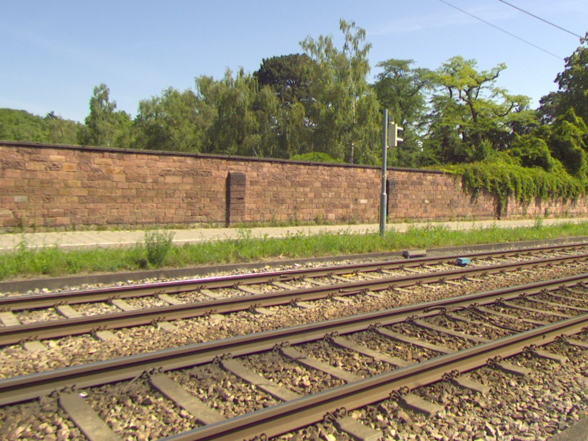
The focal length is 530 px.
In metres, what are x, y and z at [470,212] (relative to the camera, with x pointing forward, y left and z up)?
(23.51, -7.93, 0.33)

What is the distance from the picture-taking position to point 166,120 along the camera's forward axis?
63339mm

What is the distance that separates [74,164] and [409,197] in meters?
12.5

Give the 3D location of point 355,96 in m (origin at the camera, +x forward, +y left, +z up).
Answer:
(44.71, -5.25, 10.14)

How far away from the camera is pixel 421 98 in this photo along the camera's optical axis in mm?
76601

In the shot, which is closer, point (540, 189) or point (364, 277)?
point (364, 277)

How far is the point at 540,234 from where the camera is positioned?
634 inches

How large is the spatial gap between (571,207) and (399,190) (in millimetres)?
15273

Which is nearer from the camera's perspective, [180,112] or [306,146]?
[306,146]

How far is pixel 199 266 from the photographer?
8.99 m

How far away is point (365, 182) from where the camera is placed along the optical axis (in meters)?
19.4

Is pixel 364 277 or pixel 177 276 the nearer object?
pixel 177 276

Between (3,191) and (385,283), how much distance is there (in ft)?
30.1

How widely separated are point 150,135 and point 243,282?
6293 centimetres

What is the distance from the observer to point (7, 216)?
41.2 ft

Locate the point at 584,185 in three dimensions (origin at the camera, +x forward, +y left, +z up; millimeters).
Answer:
(30426, -17111, 1958)

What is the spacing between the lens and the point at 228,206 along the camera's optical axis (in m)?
16.0

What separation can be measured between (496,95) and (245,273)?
136 ft

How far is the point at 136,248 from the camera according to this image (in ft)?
31.1

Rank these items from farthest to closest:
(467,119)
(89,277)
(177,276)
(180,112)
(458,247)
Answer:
1. (180,112)
2. (467,119)
3. (458,247)
4. (177,276)
5. (89,277)

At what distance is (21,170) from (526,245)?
13493mm

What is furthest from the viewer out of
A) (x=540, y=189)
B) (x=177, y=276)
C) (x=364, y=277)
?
(x=540, y=189)

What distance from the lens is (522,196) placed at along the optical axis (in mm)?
26101
